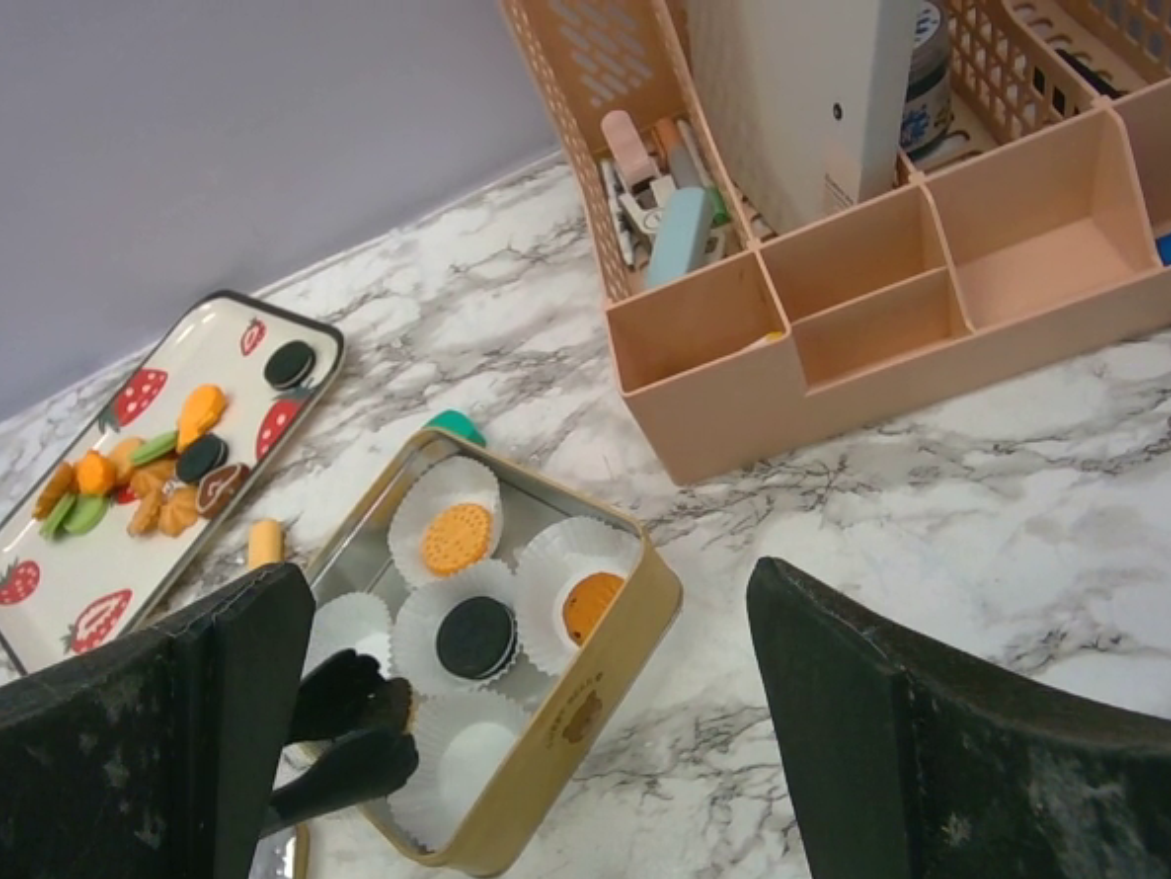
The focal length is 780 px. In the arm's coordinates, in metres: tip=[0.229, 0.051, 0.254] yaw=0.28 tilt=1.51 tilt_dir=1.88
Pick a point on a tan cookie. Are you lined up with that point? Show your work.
Tan cookie: pixel (457, 534)
Going straight down, the gripper lands at: (779, 830)
Offset right in the picture: about -0.156 m
Offset up in the picture: about 0.175 m
Picture right, in the arm's axes = (cos(yaw), sin(yaw)) = (cos(0.28), sin(0.28)) = (0.961, 0.276)
Picture up, in the arm's axes = (-sin(yaw), cos(yaw)) = (-0.276, 0.961)
Move = offset right * picture right + offset up * picture up = -0.156 * (0.961, 0.276) + 0.175 * (-0.276, 0.961) = (-0.198, 0.125) m
New position = tip + move = (0.229, 0.051) + (-0.198, 0.125) = (0.031, 0.176) m
Length of the move = sqrt((-0.198)^2 + 0.125^2) = 0.234 m
Lined up (within 0.02 m)? 0.234 >= 0.02, so no
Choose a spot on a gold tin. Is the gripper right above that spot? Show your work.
Gold tin: pixel (565, 741)
Going straight down, the gripper lands at: (779, 830)
Offset right in the picture: about -0.087 m
Offset up in the picture: about 0.042 m
Picture right, in the arm's axes = (cos(yaw), sin(yaw)) = (cos(0.28), sin(0.28)) = (0.961, 0.276)
Picture up, in the arm's axes = (-sin(yaw), cos(yaw)) = (-0.276, 0.961)
Move = offset right * picture right + offset up * picture up = -0.087 * (0.961, 0.276) + 0.042 * (-0.276, 0.961) = (-0.095, 0.016) m
New position = tip + move = (0.229, 0.051) + (-0.095, 0.016) = (0.134, 0.067) m
Length of the move = sqrt((-0.095)^2 + 0.016^2) = 0.096 m
Lined up (within 0.02 m)? 0.096 >= 0.02, so no
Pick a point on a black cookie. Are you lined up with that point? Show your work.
Black cookie: pixel (478, 635)
Going straight down, the gripper lands at: (779, 830)
Offset right in the picture: about -0.139 m
Offset up in the picture: about 0.109 m
Picture right, in the arm's axes = (cos(yaw), sin(yaw)) = (cos(0.28), sin(0.28)) = (0.961, 0.276)
Picture up, in the arm's axes = (-sin(yaw), cos(yaw)) = (-0.276, 0.961)
Move = offset right * picture right + offset up * picture up = -0.139 * (0.961, 0.276) + 0.109 * (-0.276, 0.961) = (-0.164, 0.066) m
New position = tip + move = (0.229, 0.051) + (-0.164, 0.066) = (0.065, 0.117) m
Length of the move = sqrt((-0.164)^2 + 0.066^2) = 0.177 m
Lined up (within 0.02 m)? 0.177 >= 0.02, so no
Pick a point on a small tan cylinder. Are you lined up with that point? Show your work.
Small tan cylinder: pixel (265, 538)
Going straight down, the gripper lands at: (779, 830)
Offset right in the picture: about -0.312 m
Offset up in the picture: about 0.214 m
Picture right, in the arm's axes = (cos(yaw), sin(yaw)) = (cos(0.28), sin(0.28)) = (0.961, 0.276)
Picture up, in the arm's axes = (-sin(yaw), cos(yaw)) = (-0.276, 0.961)
Move = offset right * picture right + offset up * picture up = -0.312 * (0.961, 0.276) + 0.214 * (-0.276, 0.961) = (-0.359, 0.120) m
New position = tip + move = (0.229, 0.051) + (-0.359, 0.120) = (-0.130, 0.171) m
Length of the move = sqrt((-0.359)^2 + 0.120^2) = 0.379 m
Lined up (within 0.02 m)? 0.379 >= 0.02, so no
